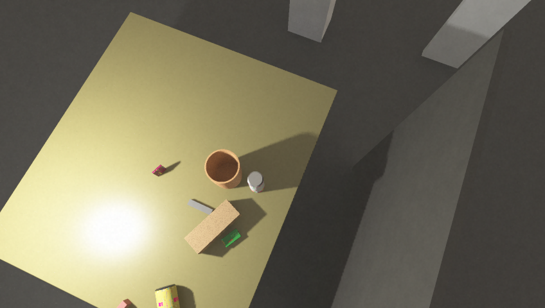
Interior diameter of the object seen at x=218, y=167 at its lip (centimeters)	10.4 centimeters
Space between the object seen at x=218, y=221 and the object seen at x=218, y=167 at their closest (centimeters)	4.0 centimeters
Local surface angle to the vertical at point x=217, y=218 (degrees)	90 degrees
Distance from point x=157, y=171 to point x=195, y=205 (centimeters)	17.9 centimeters
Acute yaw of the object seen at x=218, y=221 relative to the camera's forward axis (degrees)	46 degrees
